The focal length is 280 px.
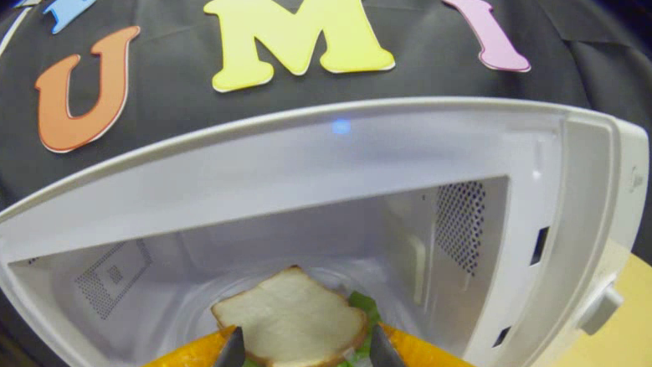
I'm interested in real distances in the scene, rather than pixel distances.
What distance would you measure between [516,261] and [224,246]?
1.136 feet

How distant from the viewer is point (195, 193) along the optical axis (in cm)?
7.9

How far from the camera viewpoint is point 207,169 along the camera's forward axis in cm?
7.7

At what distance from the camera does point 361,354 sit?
163mm

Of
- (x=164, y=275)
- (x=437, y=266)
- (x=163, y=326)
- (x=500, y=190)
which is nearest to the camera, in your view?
(x=500, y=190)

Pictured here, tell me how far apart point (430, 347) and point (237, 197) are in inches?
4.53

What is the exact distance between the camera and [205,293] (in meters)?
0.28

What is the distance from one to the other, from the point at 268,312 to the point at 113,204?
0.582 ft

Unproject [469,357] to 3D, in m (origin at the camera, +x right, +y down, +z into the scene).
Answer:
(0.103, 0.125, 0.125)

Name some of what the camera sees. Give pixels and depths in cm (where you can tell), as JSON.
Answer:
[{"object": "sandwich", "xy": [293, 325], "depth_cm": 18.6}, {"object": "microwave oven", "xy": [297, 161], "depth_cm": 8.0}, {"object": "glass turntable", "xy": [197, 312]}]

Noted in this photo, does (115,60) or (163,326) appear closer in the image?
(163,326)

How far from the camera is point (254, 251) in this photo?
35.5cm

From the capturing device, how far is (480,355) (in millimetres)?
126

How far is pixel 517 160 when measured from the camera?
0.296 ft

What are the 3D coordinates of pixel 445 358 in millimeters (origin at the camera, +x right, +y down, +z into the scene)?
(56, 83, 85)

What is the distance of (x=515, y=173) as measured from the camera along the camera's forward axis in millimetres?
91

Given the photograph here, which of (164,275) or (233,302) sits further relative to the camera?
(164,275)

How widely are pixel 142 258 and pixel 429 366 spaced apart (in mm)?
324
